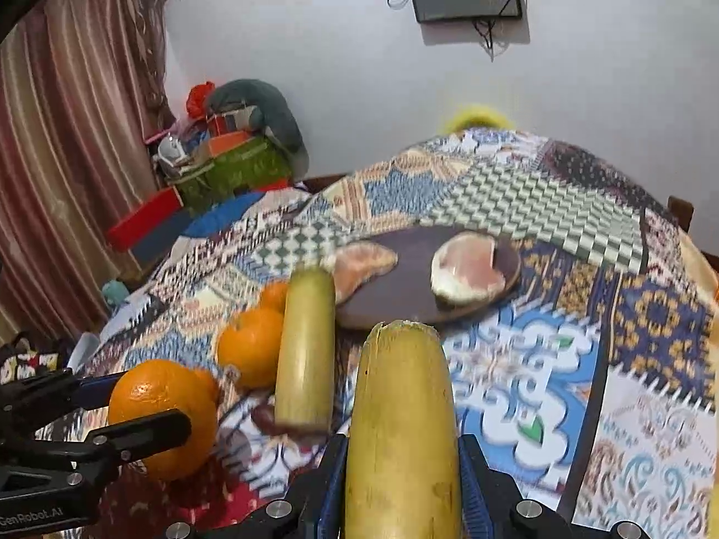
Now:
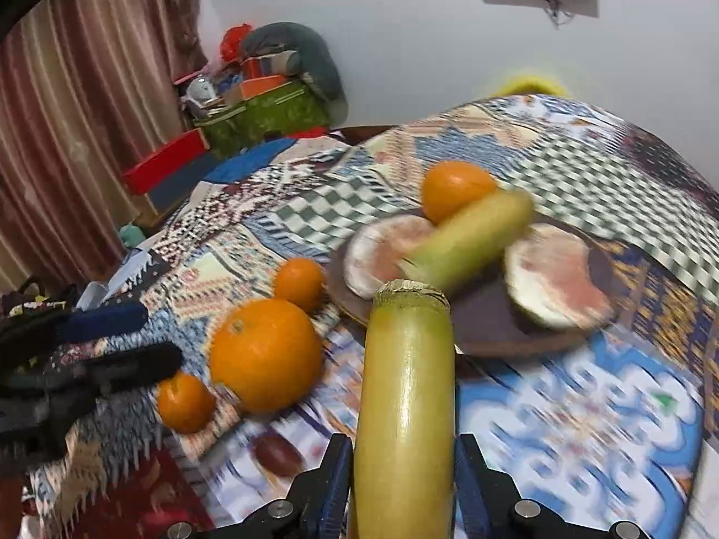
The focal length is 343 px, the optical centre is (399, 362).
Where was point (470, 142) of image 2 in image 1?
[411, 180]
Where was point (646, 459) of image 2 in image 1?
[546, 379]
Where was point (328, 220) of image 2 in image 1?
[298, 255]
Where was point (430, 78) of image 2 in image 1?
[382, 122]
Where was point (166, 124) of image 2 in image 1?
[140, 182]
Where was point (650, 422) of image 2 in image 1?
[549, 356]
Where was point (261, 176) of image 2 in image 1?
[240, 226]
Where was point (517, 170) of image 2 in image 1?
[449, 198]
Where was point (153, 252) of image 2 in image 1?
[151, 295]
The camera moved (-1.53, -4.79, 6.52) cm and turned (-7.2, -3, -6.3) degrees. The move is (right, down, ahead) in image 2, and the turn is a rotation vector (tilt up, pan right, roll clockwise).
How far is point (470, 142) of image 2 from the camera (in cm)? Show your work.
In image 1: (411, 180)
Lens distortion: too large to triangulate
Depth ≈ 35.0 cm
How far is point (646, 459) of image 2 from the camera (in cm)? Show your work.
In image 1: (546, 379)
Lens distortion: too large to triangulate
Depth ≈ 12.3 cm
